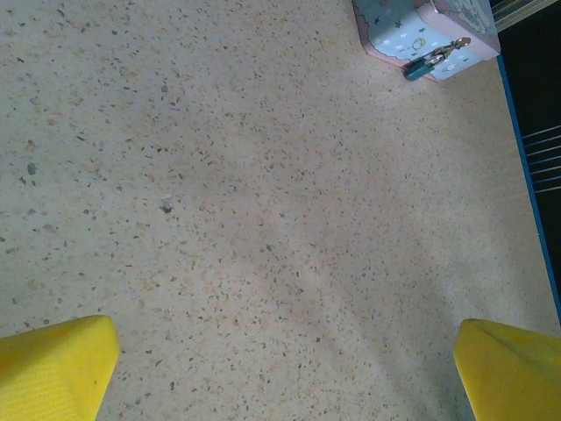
[request] Along the camera's axes (x right, y down, z forward), how many inches is the small padlock from the gripper's fingertips in x, in y, and in z? Make each value positive if it lies on that axis's positive side of the fingertips.
[reply] (6.2, -7.7, 11.2)
